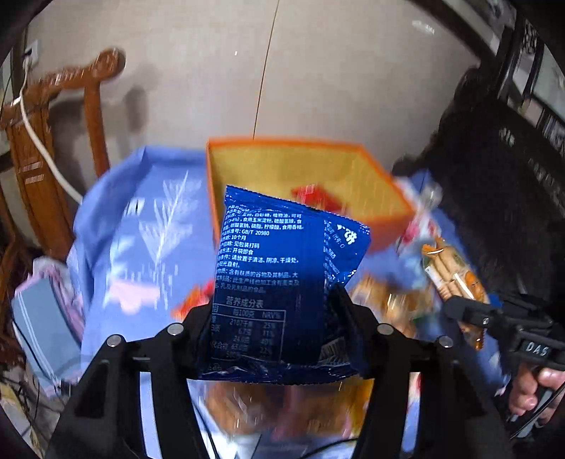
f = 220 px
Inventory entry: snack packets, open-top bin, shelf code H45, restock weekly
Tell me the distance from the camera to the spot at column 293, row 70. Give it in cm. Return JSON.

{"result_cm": 37.7}

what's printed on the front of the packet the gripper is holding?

It has rows of small white Chinese text with a table of figures below.

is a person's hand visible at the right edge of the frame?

Yes, at the lower right.

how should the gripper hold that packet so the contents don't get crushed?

Grip lightly, no hard squeezing.

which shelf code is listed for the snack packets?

H45

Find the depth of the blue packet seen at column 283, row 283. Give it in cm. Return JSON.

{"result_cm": 9.4}

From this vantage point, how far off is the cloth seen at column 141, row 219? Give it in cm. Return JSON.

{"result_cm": 35.5}

